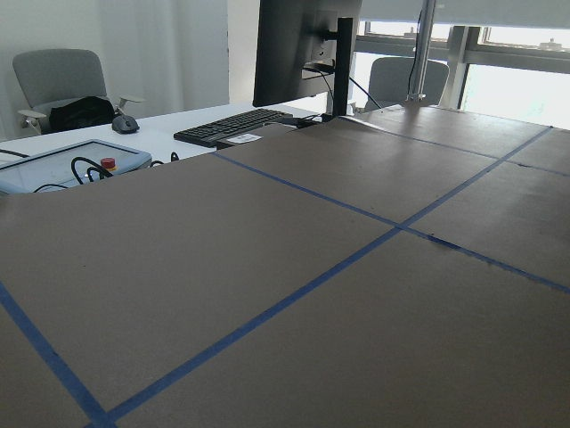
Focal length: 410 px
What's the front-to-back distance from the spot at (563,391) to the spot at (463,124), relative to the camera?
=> 73.5 centimeters
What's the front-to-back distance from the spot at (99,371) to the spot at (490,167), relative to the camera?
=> 44.8 centimeters
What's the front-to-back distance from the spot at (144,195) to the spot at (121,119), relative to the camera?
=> 60.9 centimeters
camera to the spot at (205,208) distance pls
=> 56.6 centimeters
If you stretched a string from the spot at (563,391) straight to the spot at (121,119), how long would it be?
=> 120.1 centimeters
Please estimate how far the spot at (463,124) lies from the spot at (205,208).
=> 76.6 centimeters
